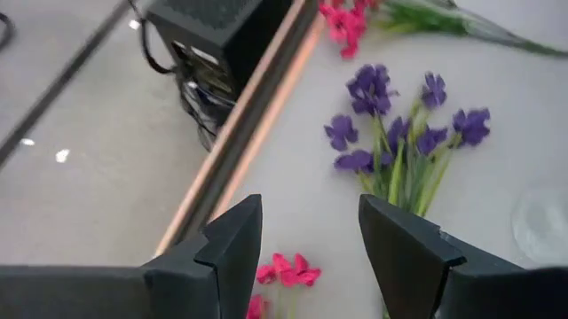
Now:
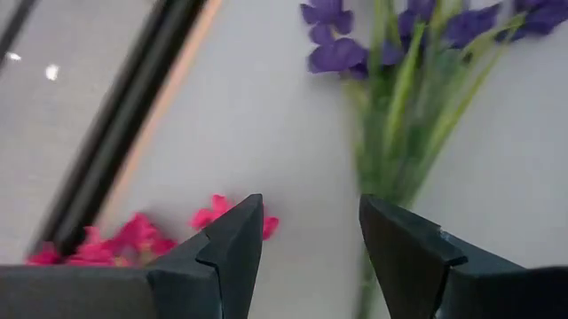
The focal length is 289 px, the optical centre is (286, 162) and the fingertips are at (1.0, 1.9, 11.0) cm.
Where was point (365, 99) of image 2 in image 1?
[372, 186]
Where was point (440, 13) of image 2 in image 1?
[412, 133]
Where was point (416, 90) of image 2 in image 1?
[404, 181]
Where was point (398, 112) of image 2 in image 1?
[395, 193]
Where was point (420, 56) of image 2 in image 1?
[404, 158]
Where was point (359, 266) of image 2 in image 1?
[376, 306]
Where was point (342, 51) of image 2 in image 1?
[356, 156]
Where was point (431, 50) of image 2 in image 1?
[410, 155]
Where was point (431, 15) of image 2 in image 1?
[407, 134]
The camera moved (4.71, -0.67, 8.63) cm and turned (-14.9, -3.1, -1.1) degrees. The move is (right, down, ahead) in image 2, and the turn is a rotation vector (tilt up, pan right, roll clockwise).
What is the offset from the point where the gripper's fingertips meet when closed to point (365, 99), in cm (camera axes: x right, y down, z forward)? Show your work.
In image 1: (372, 186)
Lens distortion: small
Corrected for the turn = (372, 186) rotated by (14.9, 3.1, 1.1) degrees = (391, 112)
Parallax in x = 391 - 365 = 26 px
Pixels from centre = 391 - 286 = 105 px
Depth = (focal length * move right - pixels from centre * move ahead) / parallax = (289 * 4.71 - 105 * 8.63) / 26 = (1361.19 - 906.15) / 26 = 455.04 / 26 = 17.5 cm
Right of the camera = (x - centre x) * depth / focal length = (365 - 286) * 17.5 / 289 = 4.8 cm
Down from the camera = (y - centre y) * depth / focal length = (99 - 162) * 17.5 / 289 = -3.8 cm
Offset = (right, down, depth) - fingertips = (4.8, -3.8, 17.5) - (1.0, 1.9, 11.0) = (3.8, -5.7, 6.5) cm
Between the fingers? no
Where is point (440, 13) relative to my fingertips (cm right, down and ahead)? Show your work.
In image 1: (412, 133)
Lens distortion: small
Corrected for the turn = (412, 133) rotated by (14.9, 3.1, 1.1) degrees = (441, 54)
Parallax in y = 54 - 13 = 41 px
Pixels from centre = 54 - 162 = -108 px
Depth = (focal length * move down - pixels from centre * move ahead) / parallax = (289 * (-0.67) - (-108) * 8.63) / 41 = (-193.63 - (-932.04)) / 41 = 738.41 / 41 = 18.0 cm
Right of the camera ~ 9.8 cm
Down from the camera ~ -9.4 cm
Offset = (right, down, depth) - fingertips = (9.8, -9.4, 18.0) - (1.0, 1.9, 11.0) = (8.8, -11.3, 7.0) cm
Between the fingers? no
